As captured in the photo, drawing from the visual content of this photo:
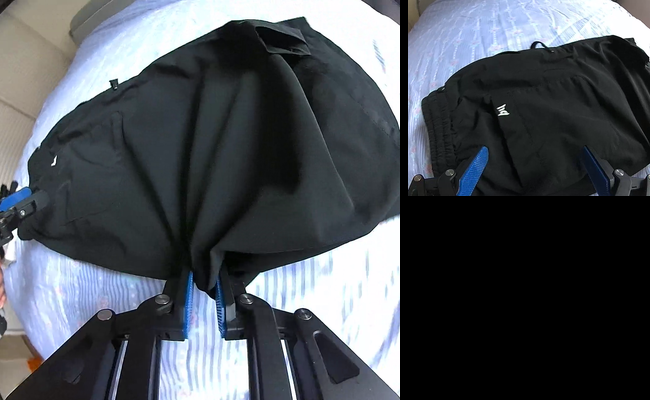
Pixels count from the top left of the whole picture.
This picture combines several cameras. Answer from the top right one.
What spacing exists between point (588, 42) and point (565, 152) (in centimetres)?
22.9

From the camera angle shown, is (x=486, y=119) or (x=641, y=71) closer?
(x=486, y=119)

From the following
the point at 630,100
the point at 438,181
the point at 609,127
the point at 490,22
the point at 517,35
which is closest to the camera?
the point at 438,181

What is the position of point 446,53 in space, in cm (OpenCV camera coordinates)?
(-21.9, -12.3, 27.7)

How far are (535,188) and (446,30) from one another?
535 millimetres

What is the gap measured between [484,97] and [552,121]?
100mm

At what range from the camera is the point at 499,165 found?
12.9 cm

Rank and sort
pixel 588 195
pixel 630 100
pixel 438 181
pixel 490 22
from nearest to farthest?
1. pixel 438 181
2. pixel 588 195
3. pixel 630 100
4. pixel 490 22

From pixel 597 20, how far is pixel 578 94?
34.5 cm

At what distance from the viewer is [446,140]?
14.0 cm

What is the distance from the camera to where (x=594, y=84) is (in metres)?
0.185

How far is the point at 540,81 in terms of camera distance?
0.194 meters

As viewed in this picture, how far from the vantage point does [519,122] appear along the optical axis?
153 mm

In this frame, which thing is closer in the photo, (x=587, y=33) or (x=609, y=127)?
(x=609, y=127)

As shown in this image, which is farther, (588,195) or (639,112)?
(639,112)

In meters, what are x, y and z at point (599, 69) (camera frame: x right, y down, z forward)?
(0.127, -0.054, 0.206)

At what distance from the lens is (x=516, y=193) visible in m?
0.115

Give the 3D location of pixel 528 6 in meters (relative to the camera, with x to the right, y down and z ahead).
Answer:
(-0.006, -0.338, 0.384)

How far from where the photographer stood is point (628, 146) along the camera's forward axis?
0.138 m

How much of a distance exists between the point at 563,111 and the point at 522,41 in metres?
0.188

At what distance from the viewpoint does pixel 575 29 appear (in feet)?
0.970

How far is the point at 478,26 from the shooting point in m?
0.323

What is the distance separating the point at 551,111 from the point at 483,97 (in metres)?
0.099
